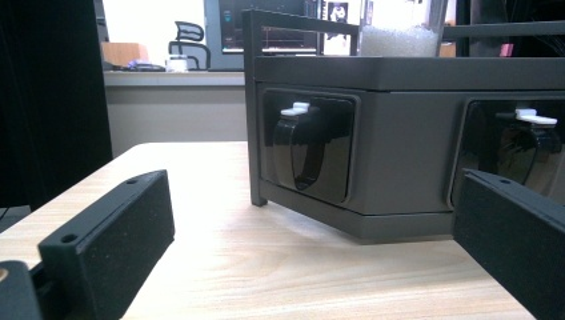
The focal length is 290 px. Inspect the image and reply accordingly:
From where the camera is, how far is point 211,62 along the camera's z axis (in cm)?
260.7

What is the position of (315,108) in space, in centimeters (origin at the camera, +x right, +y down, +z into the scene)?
(2.5, -3.9, 22.0)

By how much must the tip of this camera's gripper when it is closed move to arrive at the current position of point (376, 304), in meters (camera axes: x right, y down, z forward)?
(0.047, 0.079, 0.058)

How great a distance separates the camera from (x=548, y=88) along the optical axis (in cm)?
20.5

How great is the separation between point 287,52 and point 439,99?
184.5 centimetres

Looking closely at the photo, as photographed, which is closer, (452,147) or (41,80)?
(452,147)

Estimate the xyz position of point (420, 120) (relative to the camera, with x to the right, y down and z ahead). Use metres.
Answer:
(0.098, -0.028, 0.204)

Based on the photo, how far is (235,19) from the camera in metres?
1.831

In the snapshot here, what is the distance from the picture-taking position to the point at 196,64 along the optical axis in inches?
102.15

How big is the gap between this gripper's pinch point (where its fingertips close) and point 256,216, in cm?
17.0

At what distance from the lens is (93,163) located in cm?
129.2

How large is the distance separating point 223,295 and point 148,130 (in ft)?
5.175

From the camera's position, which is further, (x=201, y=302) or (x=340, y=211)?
(x=340, y=211)

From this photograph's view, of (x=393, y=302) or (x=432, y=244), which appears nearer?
(x=393, y=302)

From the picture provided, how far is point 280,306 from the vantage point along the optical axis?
170 mm

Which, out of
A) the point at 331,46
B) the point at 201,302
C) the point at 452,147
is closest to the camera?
the point at 201,302

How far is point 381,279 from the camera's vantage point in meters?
0.193

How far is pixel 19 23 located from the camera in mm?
1054

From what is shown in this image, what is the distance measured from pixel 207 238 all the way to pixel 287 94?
0.134 metres

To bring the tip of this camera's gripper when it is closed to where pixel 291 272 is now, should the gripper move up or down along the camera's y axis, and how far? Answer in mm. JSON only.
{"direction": "down", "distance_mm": 69}

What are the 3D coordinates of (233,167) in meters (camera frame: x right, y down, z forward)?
(-0.070, 0.010, 0.417)

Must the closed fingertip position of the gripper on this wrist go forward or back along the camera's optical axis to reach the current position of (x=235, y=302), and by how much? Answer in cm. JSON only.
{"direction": "forward", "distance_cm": 5.9}

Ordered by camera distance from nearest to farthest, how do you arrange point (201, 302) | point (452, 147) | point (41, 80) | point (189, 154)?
point (201, 302), point (452, 147), point (189, 154), point (41, 80)

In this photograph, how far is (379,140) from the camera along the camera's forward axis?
20.4 centimetres

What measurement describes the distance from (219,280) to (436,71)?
201 mm

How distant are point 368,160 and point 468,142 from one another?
0.254 ft

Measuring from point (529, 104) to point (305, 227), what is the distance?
0.632 ft
